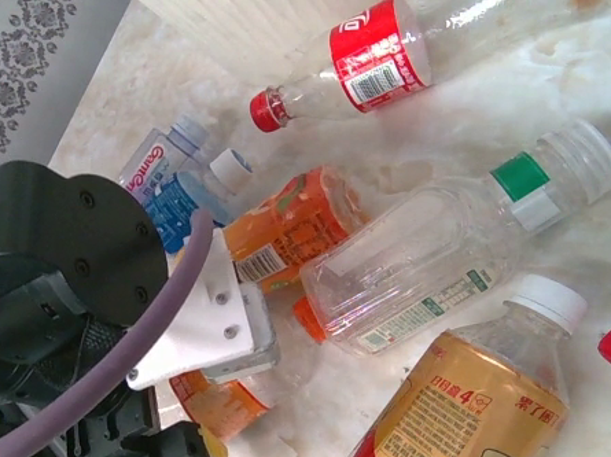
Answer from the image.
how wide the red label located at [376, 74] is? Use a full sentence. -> A gripper closing on the red label located at [376, 74] needs an opening of about 4.4 cm.
